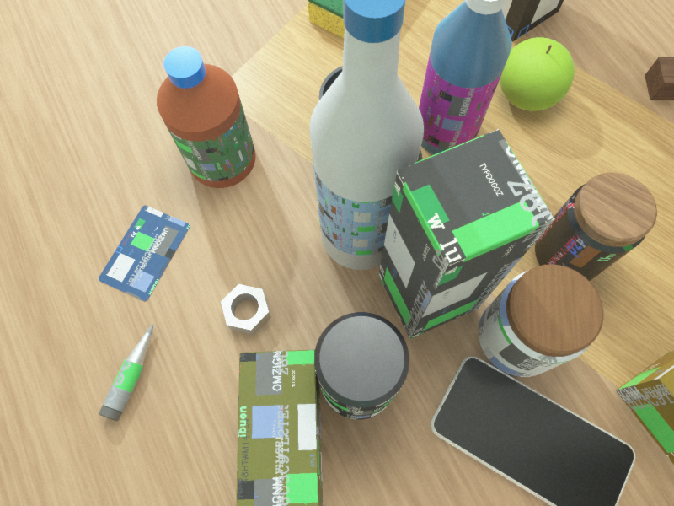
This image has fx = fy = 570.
**Between the nut at (x=239, y=297) and the jar at (x=598, y=224), how far is it?
1: 12.1 inches
2: 25.6 inches**
1: 12.1 inches

**What depth would a depth sensor at the camera report for the marker at (x=125, y=379)?
1: 19.3 inches
2: 35.1 inches**
1: 19.3 inches

**The point at (x=545, y=499) to the bottle at (x=205, y=119), how far?
1: 33.9 inches
2: 7.9 inches
3: 16.4 inches
4: 3.8 inches**
3: 16.4 inches

**What's the camera depth reading for the jar at (x=598, y=224)?
1: 17.0 inches
2: 7.7 inches**
1: 17.0 inches

**What depth would a depth sensor at the camera report for the bottle at (x=205, y=119)?
1: 47.4 inches
2: 18.5 inches
3: 29.6 inches**
2: 18.5 inches

**Are the camera and the point at (x=545, y=499) separated by more than 10 inches?
1: No
2: Yes**
2: Yes

**Given the nut at (x=239, y=297) and the point at (x=307, y=399), return the one farther from the camera.
1: the nut at (x=239, y=297)
2: the point at (x=307, y=399)**
1: the nut at (x=239, y=297)

**How far is the point at (x=567, y=431) from where the picture was taken?
1: 37.6 inches
2: 18.9 inches**
2: 18.9 inches

